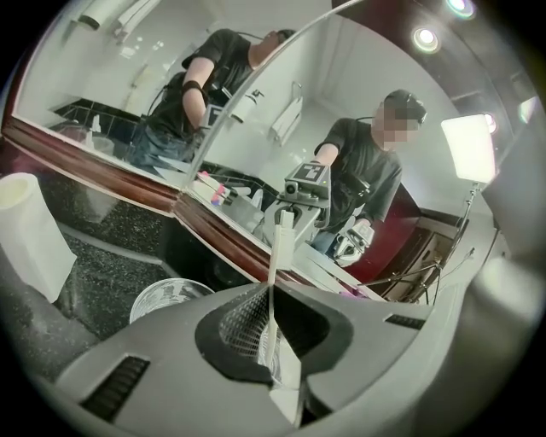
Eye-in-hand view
in the picture how much farther away the spot at pixel 299,192 is than the spot at pixel 158,218
Answer in m. Return JSON. Answer: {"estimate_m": 0.11}
depth of the spot at pixel 369,254
Answer in m. Return JSON. Answer: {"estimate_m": 1.39}
From where this photo was taken, how far away is the spot at pixel 310,113 in m? Return JSON. Answer: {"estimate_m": 1.31}
Which one's nearer, the spot at pixel 272,128 or the spot at pixel 316,125? Return JSON. Answer: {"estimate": "spot at pixel 272,128"}
How far away does the spot at pixel 333,105 sit from the point where this was shot in m? Return JSON. Answer: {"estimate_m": 1.23}
What is the distance between the spot at pixel 333,105 and the spot at pixel 310,113, measured point to point in m? Return JSON. Answer: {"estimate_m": 0.35}
